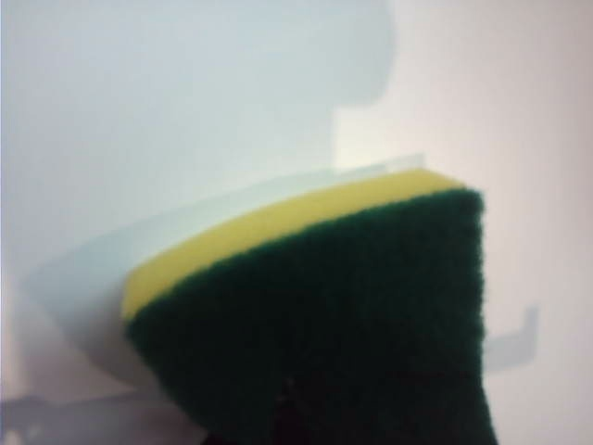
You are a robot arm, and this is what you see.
### Which would the camera see as farther away: point x=470, y=130 or point x=6, y=277?
point x=470, y=130

### Would point x=330, y=62 be more than 4cm from the camera in this shot?
Yes

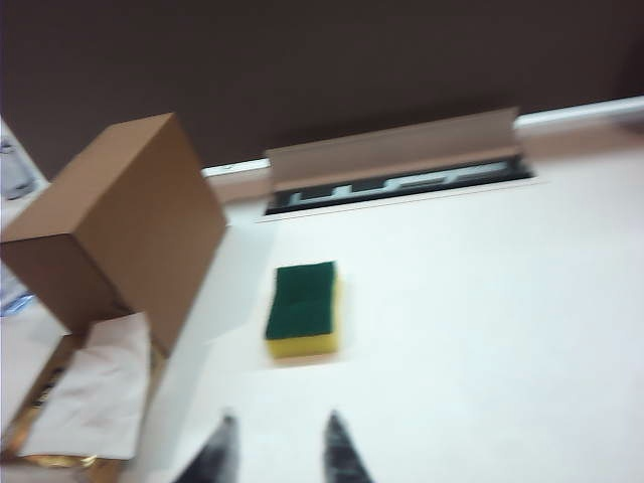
### Which would the camera see as farther away: point x=63, y=160 or point x=586, y=193?
point x=63, y=160

### Would point x=623, y=168 be more than 130cm from the camera in this shot?
No

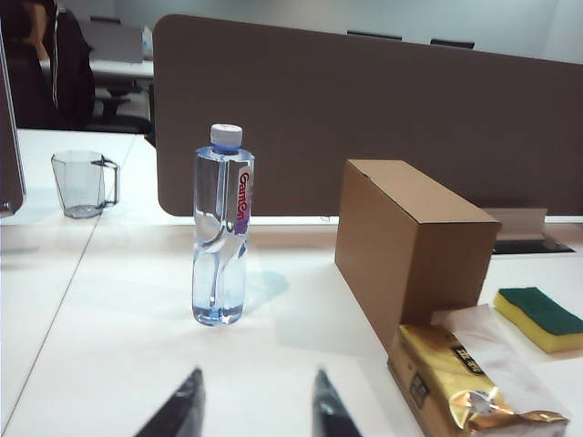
### Which would the camera see as farther away: point x=376, y=83 or point x=462, y=326?
point x=376, y=83

### Would point x=114, y=104 be more than 500cm from the camera in this shot?
No

